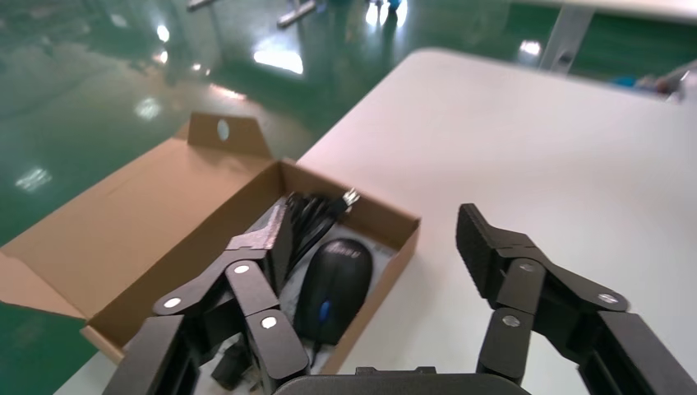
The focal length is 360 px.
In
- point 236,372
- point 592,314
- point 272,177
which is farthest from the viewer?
point 272,177

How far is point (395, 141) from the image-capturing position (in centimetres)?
50.3

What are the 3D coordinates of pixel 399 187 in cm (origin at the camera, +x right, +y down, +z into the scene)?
(6.1, -1.8, 44.1)

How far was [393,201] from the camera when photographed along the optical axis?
0.425 m

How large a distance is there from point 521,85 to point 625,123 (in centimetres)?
16.2

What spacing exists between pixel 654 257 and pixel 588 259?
2.69 inches

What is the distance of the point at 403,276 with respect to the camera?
35.9cm

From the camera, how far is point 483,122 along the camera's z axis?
53.0 cm

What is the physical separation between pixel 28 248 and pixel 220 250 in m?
0.173

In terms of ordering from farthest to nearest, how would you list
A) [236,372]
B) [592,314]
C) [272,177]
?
[272,177], [236,372], [592,314]

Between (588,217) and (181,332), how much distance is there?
0.443m

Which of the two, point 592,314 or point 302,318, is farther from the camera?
point 302,318

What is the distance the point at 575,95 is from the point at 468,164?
0.269 m

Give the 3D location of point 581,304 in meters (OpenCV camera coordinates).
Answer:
(0.065, 0.029, 0.099)

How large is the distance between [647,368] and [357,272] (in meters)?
0.261

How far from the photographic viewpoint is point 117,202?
37.2 cm

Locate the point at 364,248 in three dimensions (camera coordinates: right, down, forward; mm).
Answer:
(15, 46, 355)

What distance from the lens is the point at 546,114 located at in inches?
21.27

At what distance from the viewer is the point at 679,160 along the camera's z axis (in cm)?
46.5

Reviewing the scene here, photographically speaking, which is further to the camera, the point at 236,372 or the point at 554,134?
the point at 554,134

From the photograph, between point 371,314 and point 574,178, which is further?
point 574,178

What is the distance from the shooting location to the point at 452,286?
13.74 inches

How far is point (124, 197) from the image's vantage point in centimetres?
37.6
